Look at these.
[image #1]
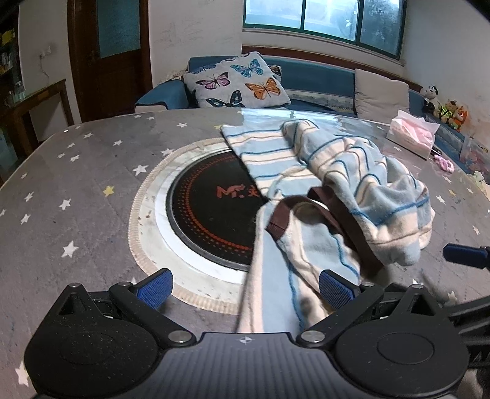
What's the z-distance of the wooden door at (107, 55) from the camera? roughly 157.2 cm
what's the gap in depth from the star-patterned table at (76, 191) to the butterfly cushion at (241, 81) roughly 103.5 cm
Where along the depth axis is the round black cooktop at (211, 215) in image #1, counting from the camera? roughly 25.4 cm
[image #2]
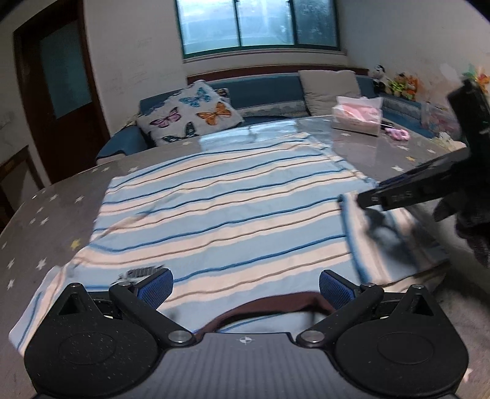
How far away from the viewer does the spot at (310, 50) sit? roughly 213.3 cm
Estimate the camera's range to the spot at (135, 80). roughly 151.5 cm
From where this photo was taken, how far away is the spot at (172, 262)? roughly 23.1 cm
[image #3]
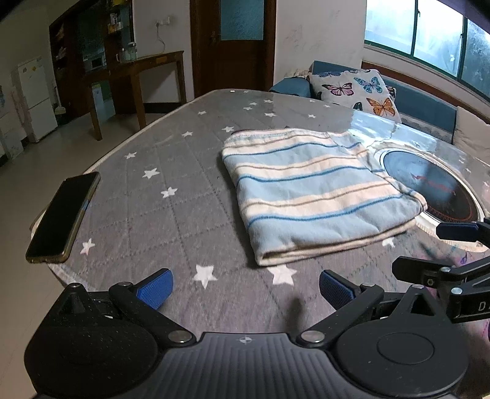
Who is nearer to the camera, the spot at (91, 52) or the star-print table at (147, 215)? the star-print table at (147, 215)
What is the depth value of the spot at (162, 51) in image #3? roughly 193.0 cm
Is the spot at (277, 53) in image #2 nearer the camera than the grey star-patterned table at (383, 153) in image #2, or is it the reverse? the grey star-patterned table at (383, 153) in image #2
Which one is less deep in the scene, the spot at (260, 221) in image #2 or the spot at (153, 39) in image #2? the spot at (260, 221) in image #2
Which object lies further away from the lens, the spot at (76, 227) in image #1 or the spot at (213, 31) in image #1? the spot at (213, 31) in image #1
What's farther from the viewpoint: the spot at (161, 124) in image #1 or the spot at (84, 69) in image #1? the spot at (84, 69) in image #1
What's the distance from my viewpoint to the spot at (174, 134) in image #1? roughly 40.8 cm
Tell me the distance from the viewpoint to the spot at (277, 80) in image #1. roughly 142.1 cm
